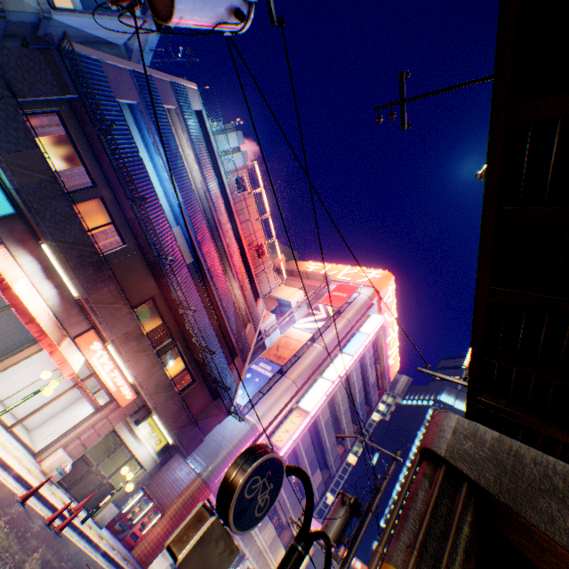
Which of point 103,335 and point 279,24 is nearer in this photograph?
point 279,24

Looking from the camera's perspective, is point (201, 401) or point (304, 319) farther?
point (304, 319)

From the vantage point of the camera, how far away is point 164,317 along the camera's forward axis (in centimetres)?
1450

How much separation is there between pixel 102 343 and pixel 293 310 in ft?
63.6

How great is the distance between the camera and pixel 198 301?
49.9 feet

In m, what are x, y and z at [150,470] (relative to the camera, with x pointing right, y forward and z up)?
(-6.85, 14.57, -9.54)

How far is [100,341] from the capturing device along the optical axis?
39.6 feet

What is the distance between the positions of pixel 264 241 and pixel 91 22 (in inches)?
686

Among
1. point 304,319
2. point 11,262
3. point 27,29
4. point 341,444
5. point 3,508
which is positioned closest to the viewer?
point 3,508

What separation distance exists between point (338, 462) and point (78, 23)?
38284mm

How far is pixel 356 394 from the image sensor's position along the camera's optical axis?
31500mm

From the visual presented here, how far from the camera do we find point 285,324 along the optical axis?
2995cm

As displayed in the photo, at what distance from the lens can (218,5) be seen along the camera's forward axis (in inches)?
179

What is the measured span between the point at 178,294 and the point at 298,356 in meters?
14.5

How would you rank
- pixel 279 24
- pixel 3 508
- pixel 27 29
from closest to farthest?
1. pixel 279 24
2. pixel 3 508
3. pixel 27 29

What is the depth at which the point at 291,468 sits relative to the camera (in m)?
2.41

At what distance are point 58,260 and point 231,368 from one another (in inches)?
452

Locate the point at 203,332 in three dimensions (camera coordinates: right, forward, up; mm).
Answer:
(-4336, 15164, -2535)

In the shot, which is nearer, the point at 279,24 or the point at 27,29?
the point at 279,24

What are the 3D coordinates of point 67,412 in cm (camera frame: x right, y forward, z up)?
(-1066, 1395, -630)

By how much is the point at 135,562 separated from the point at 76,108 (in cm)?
2090

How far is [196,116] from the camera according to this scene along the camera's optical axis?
20.1 meters

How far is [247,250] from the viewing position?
24188 mm
